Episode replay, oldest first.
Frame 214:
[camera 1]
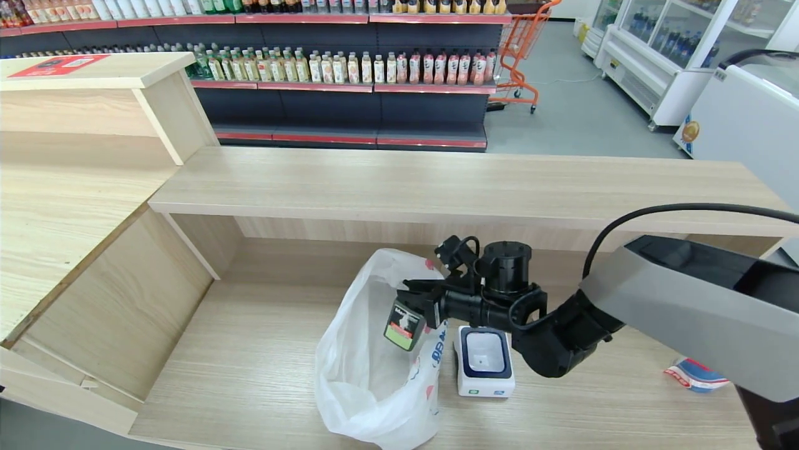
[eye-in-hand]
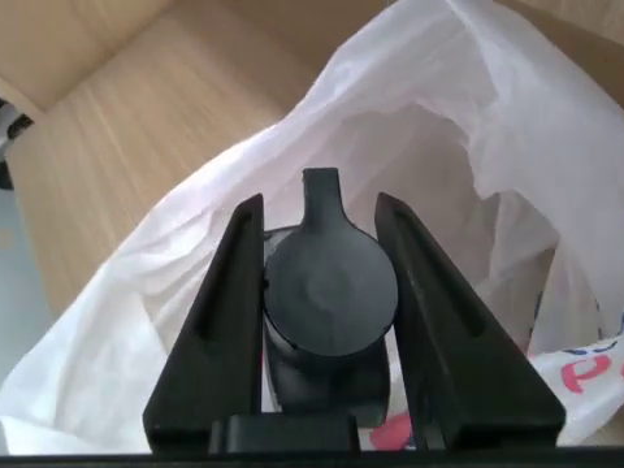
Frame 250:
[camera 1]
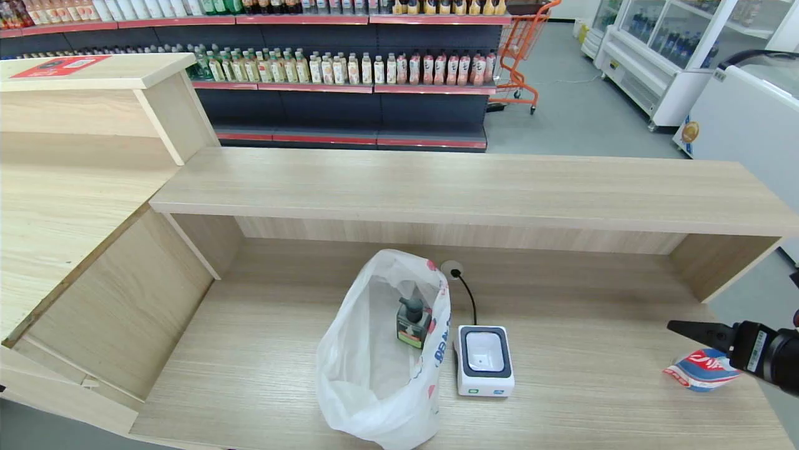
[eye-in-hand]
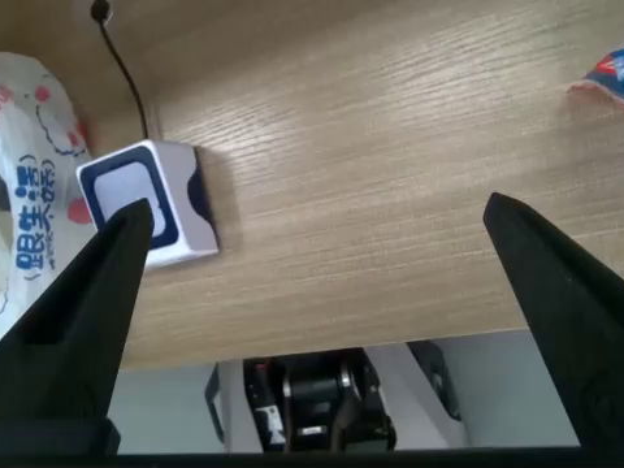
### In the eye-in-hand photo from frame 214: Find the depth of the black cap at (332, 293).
9.0 cm

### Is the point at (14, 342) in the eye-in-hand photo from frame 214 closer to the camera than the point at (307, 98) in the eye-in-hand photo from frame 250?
nope

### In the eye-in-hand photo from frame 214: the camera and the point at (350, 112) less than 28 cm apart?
yep

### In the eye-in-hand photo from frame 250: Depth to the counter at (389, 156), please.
35.7 cm

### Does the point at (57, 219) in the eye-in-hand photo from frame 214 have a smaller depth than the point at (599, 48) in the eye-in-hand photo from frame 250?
nope

